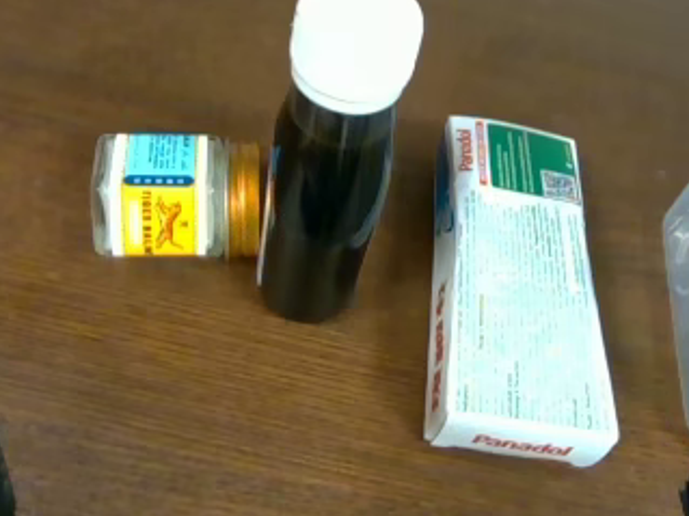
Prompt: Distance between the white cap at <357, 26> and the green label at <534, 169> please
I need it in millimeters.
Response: 119 millimetres

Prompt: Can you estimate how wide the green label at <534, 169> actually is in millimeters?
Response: 32 millimetres

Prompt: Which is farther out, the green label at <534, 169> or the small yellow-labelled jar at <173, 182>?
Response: The green label

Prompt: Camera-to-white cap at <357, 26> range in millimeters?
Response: 161 millimetres

